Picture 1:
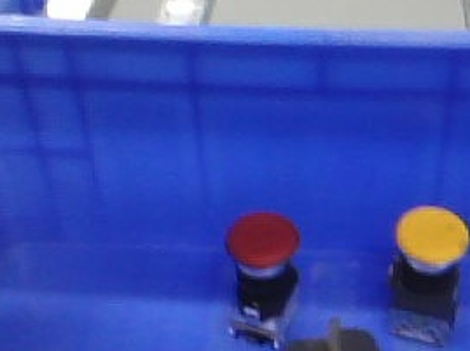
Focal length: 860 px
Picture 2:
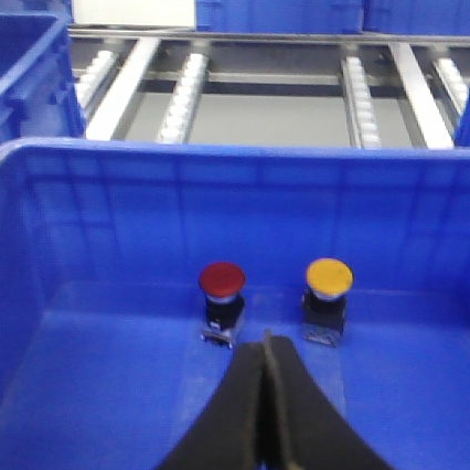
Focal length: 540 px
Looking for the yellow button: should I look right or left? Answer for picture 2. right
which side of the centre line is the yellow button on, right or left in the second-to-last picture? right
